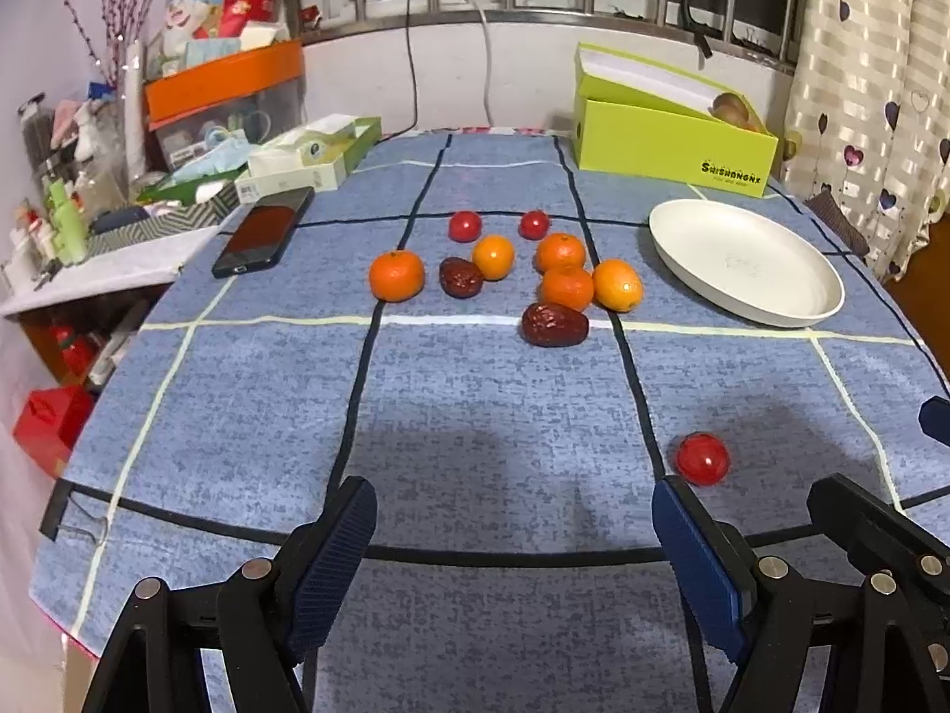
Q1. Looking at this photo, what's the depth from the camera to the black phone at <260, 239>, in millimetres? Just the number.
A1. 349

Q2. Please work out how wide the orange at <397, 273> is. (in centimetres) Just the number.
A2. 3.9

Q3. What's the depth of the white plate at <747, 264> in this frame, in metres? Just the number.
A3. 0.339

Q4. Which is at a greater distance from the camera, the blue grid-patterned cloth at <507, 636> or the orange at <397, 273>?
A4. orange

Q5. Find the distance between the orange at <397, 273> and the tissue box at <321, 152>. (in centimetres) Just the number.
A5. 32.4

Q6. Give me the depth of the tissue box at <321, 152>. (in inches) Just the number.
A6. 17.9

